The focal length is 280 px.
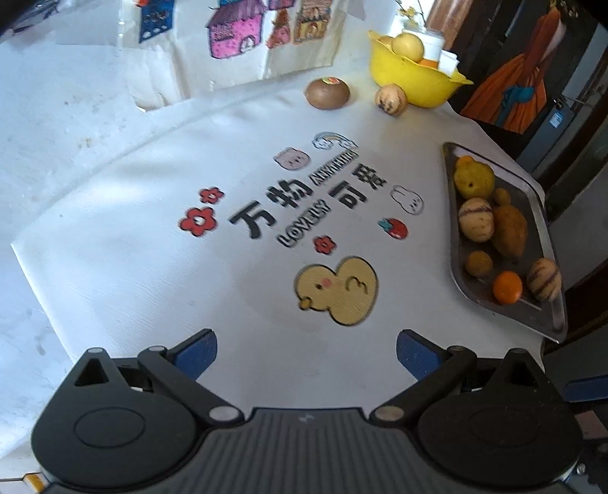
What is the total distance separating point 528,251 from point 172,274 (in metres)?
0.415

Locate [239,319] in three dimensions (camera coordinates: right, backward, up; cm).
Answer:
(-4.5, -18.4, -3.9)

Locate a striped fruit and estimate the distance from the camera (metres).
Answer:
(390, 100), 0.379 metres

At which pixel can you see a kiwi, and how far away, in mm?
[328,93], 331 mm

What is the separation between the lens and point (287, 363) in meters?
0.176

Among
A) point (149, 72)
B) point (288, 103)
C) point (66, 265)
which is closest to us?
point (66, 265)

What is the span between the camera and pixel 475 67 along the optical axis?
1.908 ft

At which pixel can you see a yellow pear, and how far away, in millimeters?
(475,179), 287 millimeters

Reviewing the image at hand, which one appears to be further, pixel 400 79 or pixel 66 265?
pixel 400 79

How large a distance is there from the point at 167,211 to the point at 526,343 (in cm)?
37.7

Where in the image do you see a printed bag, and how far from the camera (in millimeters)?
(243, 42), 247 millimeters

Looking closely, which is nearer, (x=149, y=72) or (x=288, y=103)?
(x=149, y=72)

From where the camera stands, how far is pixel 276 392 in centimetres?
16.4

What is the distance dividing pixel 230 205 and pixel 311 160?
0.108m

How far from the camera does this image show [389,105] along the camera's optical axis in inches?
15.20

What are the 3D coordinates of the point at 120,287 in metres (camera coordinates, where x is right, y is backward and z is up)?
(-0.135, -0.173, -0.019)

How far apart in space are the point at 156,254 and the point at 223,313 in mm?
72

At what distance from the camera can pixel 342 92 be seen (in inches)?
13.28

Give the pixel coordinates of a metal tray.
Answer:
(553,243)

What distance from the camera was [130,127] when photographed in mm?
224

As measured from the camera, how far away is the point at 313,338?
0.621 feet

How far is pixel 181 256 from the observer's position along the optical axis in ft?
0.650

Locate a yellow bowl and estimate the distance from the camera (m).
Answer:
(414, 82), 0.389 m
